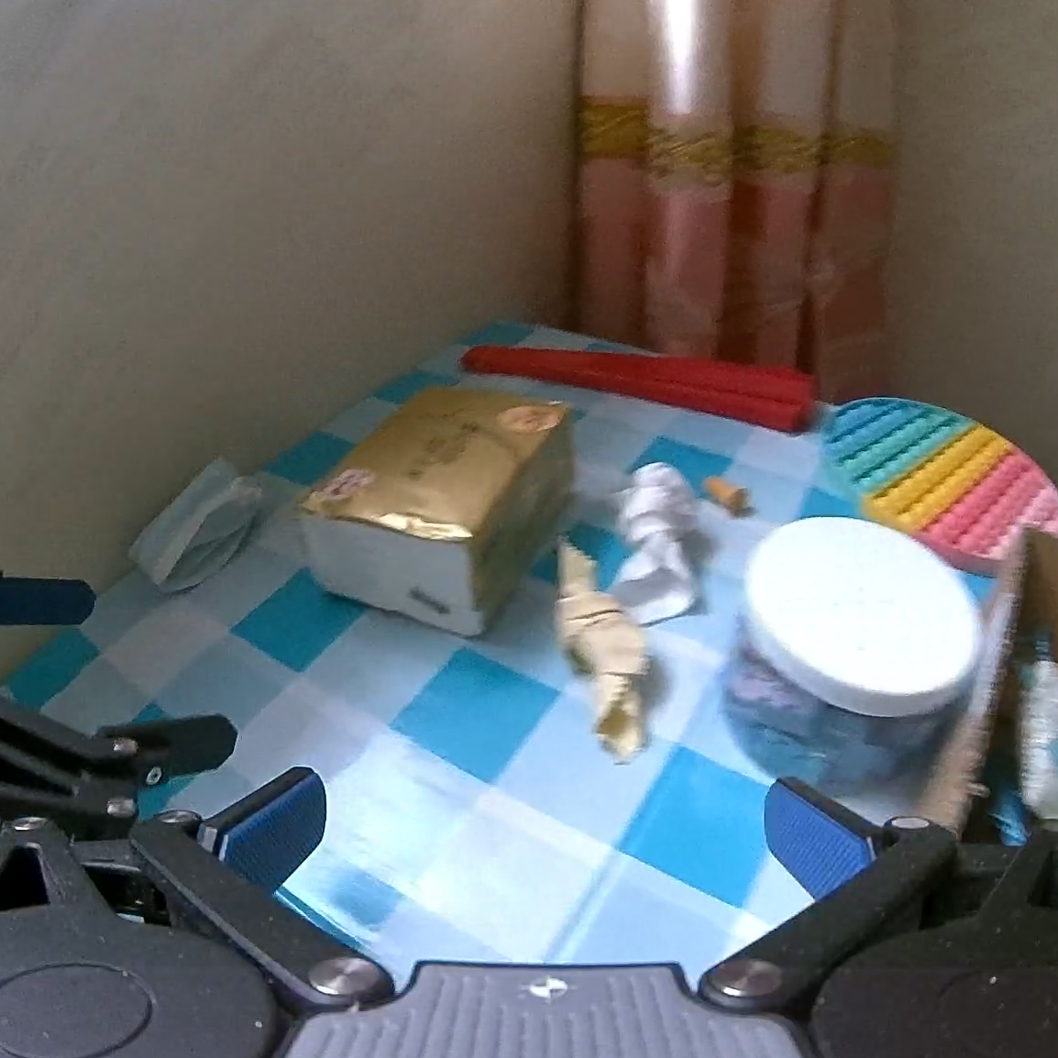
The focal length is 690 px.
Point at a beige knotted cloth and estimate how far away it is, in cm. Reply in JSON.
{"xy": [599, 639], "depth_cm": 29.0}
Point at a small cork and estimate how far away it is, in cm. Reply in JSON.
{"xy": [732, 498], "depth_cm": 38.2}
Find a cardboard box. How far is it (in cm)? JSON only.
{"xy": [431, 519], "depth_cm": 28.8}
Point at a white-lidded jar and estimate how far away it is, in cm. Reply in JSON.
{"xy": [848, 672], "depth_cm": 21.6}
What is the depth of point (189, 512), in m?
0.350
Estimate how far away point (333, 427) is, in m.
0.462
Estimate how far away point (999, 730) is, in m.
0.259
